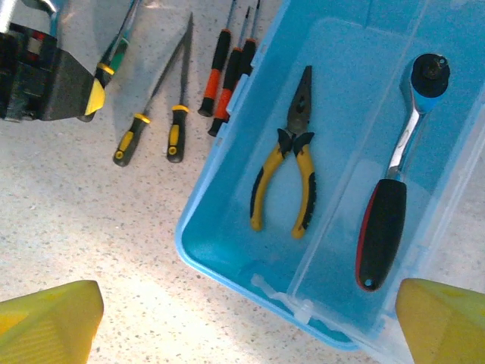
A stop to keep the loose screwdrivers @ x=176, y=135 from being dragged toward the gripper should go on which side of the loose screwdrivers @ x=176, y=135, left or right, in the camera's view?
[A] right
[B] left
A
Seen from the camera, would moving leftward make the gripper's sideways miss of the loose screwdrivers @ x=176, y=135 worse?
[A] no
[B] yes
A
